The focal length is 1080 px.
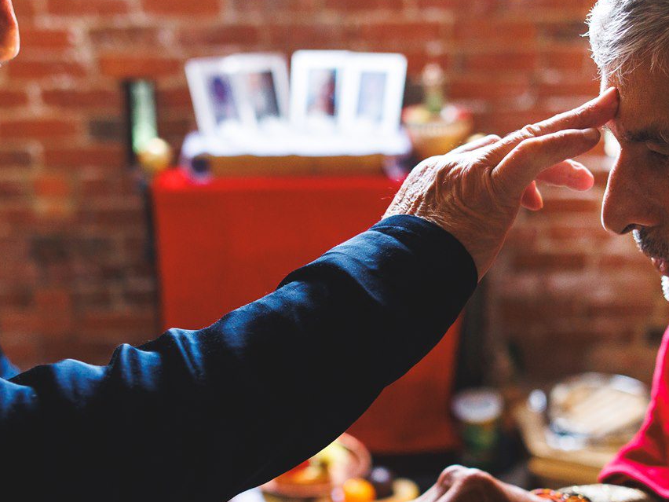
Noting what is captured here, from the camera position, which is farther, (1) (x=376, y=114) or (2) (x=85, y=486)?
(1) (x=376, y=114)

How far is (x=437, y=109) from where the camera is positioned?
374cm

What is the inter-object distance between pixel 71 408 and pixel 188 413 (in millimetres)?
128

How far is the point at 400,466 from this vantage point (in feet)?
12.3

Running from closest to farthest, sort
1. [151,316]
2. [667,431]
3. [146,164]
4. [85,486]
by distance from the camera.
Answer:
[85,486]
[667,431]
[146,164]
[151,316]

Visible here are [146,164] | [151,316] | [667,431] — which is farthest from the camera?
[151,316]

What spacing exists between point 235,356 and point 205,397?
58 mm

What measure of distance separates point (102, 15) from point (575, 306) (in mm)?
2146

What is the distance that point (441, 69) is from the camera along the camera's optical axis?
13.5 feet

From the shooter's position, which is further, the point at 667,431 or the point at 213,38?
the point at 213,38

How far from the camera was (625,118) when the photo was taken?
1389 millimetres

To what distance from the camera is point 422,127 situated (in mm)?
3695

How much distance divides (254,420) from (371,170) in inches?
97.1

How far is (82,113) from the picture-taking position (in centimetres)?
412

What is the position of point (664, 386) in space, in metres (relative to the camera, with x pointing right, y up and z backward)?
(0.57, -0.23, -1.85)

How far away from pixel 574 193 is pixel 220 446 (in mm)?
3377

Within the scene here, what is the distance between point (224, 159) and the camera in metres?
3.59

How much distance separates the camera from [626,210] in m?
1.43

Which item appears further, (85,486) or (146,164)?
(146,164)

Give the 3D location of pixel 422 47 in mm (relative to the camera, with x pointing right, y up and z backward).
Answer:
(328, 753, -4097)

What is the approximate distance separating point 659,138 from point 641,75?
82 millimetres

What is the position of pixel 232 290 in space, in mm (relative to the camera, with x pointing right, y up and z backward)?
(-345, -136, -3686)

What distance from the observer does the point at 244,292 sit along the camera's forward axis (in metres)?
3.68
